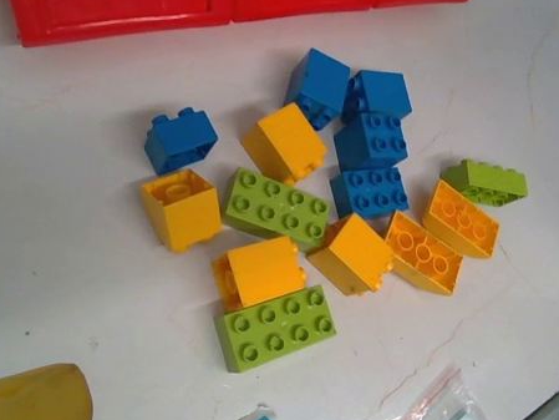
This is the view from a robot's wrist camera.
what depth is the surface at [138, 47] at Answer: 31.3 centimetres
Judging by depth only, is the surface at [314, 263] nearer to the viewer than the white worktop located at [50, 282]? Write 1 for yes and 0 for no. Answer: 0
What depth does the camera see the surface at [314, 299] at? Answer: 28.8 centimetres
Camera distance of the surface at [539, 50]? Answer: 49.7 centimetres
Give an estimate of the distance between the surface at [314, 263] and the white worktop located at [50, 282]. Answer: 14.9 centimetres
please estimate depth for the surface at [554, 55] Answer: 50.7 centimetres
